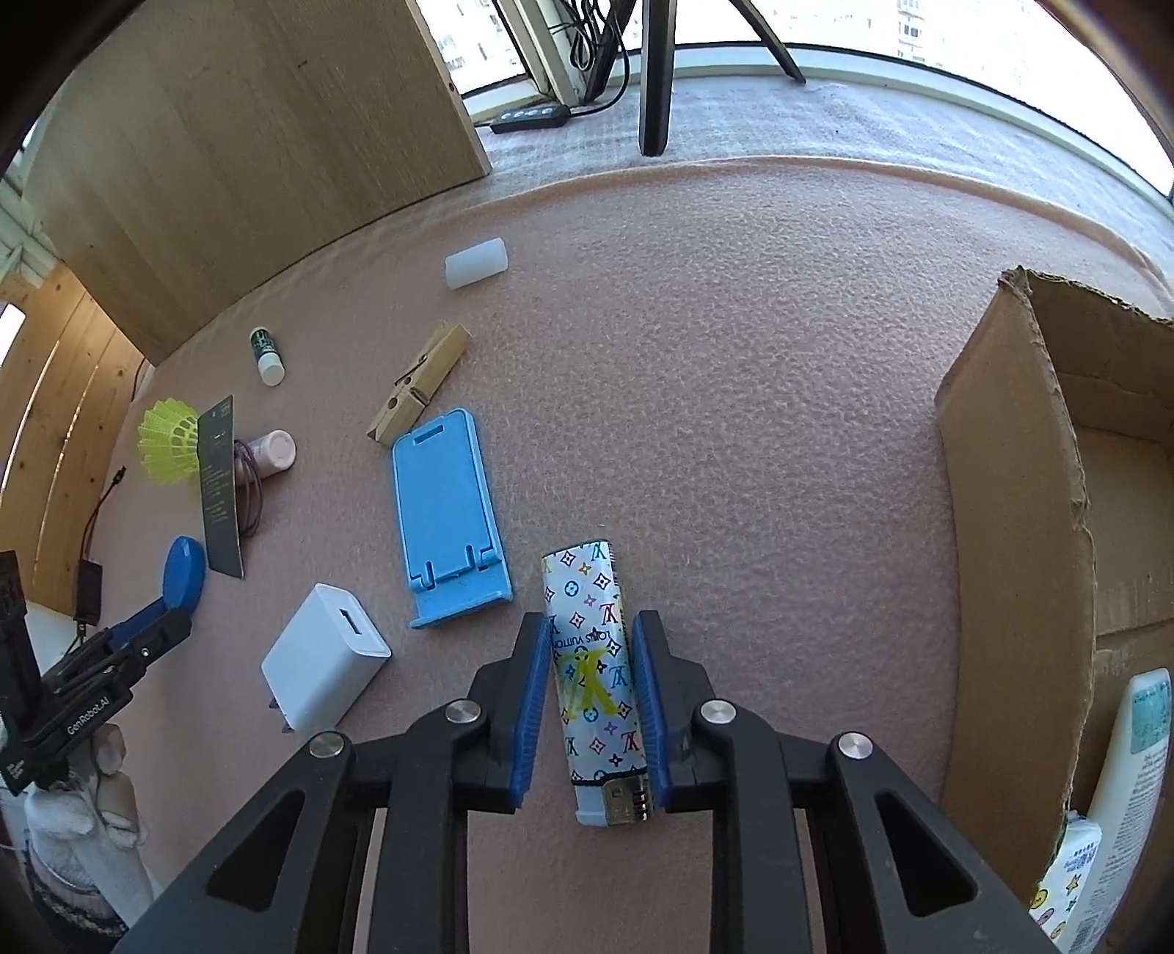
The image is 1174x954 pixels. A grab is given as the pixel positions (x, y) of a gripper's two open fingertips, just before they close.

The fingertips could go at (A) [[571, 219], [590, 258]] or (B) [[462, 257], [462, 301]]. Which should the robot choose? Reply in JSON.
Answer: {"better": "B", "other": "misses"}

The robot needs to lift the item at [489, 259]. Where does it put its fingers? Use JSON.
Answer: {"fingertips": [[479, 236], [489, 306]]}

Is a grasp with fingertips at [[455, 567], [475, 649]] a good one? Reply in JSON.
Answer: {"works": true}

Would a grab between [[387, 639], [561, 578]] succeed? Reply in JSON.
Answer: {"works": false, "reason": "blocked"}

